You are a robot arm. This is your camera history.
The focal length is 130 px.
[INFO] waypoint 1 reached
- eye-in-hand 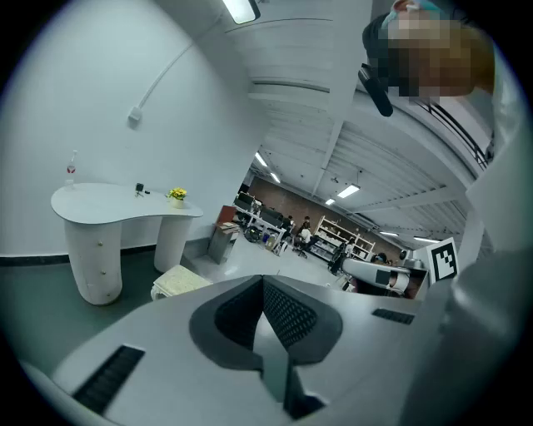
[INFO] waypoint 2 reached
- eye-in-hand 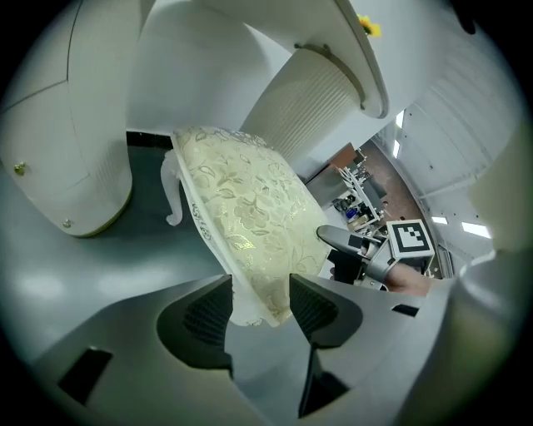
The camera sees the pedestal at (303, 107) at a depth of 0.3 m.
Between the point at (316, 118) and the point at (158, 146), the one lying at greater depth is the point at (158, 146).
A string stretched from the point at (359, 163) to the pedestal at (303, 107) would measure 3.7 m.
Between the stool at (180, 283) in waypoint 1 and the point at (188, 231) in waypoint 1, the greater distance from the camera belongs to the point at (188, 231) in waypoint 1.
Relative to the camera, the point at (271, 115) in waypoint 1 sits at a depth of 2.0 m.
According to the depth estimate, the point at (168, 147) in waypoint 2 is 0.6 m from the camera.
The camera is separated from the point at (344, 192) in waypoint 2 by 1.2 m.
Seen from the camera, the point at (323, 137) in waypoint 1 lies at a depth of 1.9 m.
